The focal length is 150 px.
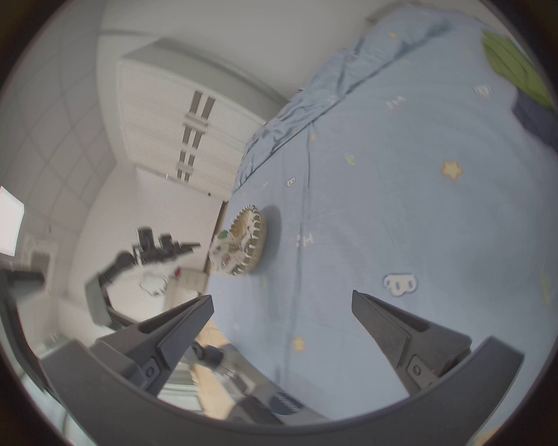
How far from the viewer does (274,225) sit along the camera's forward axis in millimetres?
511

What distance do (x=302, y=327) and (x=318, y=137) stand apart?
0.57m

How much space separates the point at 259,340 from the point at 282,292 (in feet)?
0.54

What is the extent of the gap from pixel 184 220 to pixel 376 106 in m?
3.28

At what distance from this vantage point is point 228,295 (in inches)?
24.69

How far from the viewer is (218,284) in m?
0.77

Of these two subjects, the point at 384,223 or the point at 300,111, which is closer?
the point at 384,223

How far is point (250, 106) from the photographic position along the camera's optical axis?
1.05 metres

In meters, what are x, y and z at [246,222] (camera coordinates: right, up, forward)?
(-0.144, 0.003, 0.654)

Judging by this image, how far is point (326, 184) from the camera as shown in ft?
1.23

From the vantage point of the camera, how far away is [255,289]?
18.53 inches

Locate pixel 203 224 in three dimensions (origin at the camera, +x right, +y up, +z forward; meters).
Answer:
(-1.583, -0.029, 2.945)

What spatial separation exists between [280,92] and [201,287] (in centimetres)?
331.6

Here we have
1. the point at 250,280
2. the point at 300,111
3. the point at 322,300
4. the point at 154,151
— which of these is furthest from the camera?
the point at 154,151

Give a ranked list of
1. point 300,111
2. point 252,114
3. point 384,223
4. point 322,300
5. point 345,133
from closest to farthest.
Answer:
point 384,223
point 322,300
point 345,133
point 300,111
point 252,114

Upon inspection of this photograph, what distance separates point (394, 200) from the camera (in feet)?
0.73

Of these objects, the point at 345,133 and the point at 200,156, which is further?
the point at 200,156

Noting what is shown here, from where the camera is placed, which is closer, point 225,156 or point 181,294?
point 225,156

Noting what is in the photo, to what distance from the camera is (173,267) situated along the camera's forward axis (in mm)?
2563

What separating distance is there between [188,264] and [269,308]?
2983 millimetres

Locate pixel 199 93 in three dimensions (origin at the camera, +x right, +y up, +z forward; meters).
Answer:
(-0.620, 1.023, 0.864)

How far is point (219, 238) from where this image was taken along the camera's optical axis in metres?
0.56

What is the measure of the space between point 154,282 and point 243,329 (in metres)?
3.07
